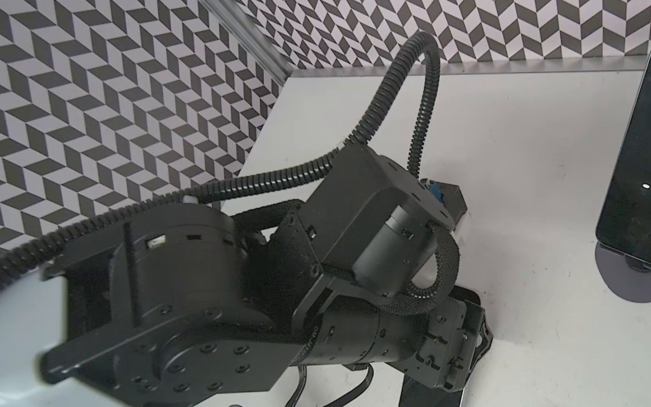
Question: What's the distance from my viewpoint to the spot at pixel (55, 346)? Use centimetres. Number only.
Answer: 16.9

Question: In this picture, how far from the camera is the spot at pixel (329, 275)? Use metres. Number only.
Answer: 0.190

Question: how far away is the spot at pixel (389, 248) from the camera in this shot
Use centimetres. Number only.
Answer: 19.3

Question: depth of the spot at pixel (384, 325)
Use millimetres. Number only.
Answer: 239

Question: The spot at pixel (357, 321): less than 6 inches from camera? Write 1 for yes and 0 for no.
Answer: 0

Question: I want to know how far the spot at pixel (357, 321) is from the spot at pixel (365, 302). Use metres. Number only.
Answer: 0.012

